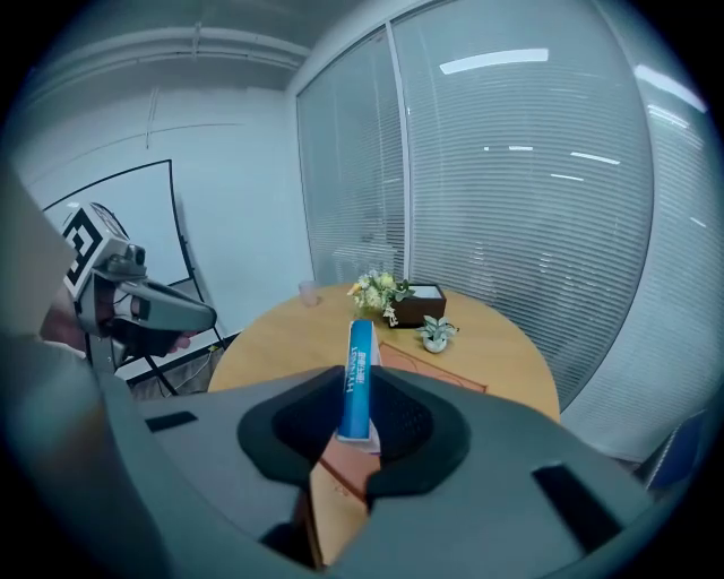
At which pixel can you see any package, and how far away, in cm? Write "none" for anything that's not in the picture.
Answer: (358,380), 10.8 centimetres
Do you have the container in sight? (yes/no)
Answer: Yes
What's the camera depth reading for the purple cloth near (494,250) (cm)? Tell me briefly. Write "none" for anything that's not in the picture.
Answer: none
